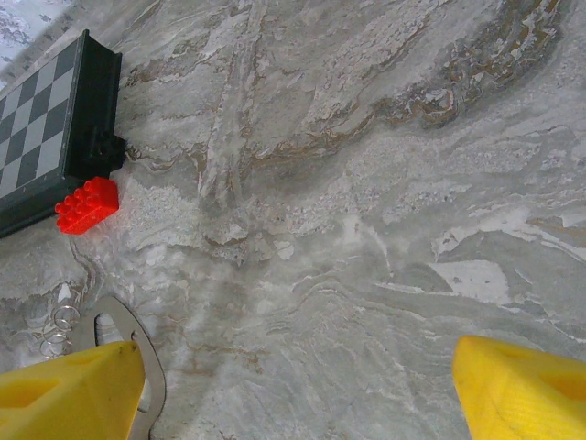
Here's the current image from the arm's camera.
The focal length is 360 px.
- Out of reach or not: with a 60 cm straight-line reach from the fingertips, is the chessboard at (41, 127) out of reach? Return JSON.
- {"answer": false}
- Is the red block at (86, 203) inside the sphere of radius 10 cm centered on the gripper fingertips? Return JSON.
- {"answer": false}
